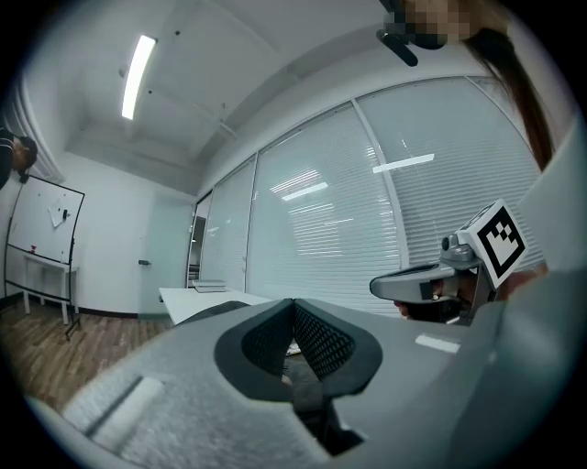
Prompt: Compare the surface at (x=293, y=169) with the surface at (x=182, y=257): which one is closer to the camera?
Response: The surface at (x=293, y=169).

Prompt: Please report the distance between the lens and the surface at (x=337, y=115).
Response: Approximately 94 centimeters.

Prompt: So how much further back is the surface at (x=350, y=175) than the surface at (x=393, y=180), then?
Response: Approximately 16 centimeters.

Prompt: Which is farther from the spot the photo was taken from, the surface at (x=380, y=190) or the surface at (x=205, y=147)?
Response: The surface at (x=205, y=147).

